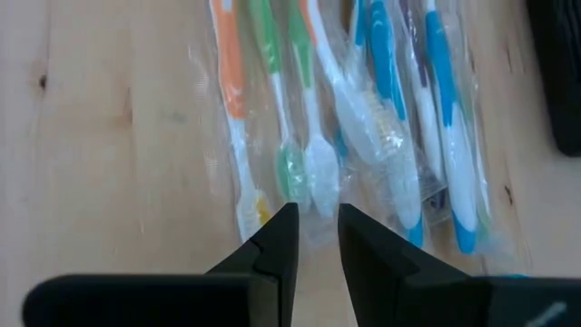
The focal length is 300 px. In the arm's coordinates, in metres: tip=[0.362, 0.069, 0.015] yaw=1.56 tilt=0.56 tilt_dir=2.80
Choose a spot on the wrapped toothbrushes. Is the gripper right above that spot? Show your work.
Wrapped toothbrushes: at (319, 218)
Where the gripper would land: (302, 214)
Error right in the picture ≈ 0.008 m
Error up in the picture ≈ -0.002 m
Picture right, in the arm's axes = (cos(yaw), sin(yaw)) = (cos(1.56), sin(1.56)) = (0.011, 1.000)
Picture up, in the arm's axes = (-sin(yaw), cos(yaw)) = (-1.000, 0.011)
Move = error right × picture right + error up × picture up = 0.008 × (0.011, 1.000) + (-0.002) × (-1.000, 0.011) = (0.002, 0.008) m
Target = tip + move = (0.362, 0.069) + (0.002, 0.008) = (0.364, 0.077) m
Length of the move = √(0.002² + 0.008²) = 0.008 m
Lined up (within 0.02 m)? 0.008 < 0.02, so yes
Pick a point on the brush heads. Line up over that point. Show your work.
Brush heads: at (313, 173)
Where the gripper would land: (302, 214)
Error right in the picture ≈ 0.004 m
Error up in the picture ≈ 0.019 m
Picture right, in the arm's axes = (cos(yaw), sin(yaw)) = (cos(1.56), sin(1.56)) = (0.011, 1.000)
Picture up, in the arm's axes = (-sin(yaw), cos(yaw)) = (-1.000, 0.011)
Move = error right × picture right + error up × picture up = 0.004 × (0.011, 1.000) + 0.019 × (-1.000, 0.011) = (-0.019, 0.004) m
Target = tip + move = (0.362, 0.069) + (-0.019, 0.004) = (0.343, 0.073) m
Length of the move = √((-0.019)² + 0.004²) = 0.019 m
Already lined up (within 0.02 m)? 0.019 < 0.02, so yes
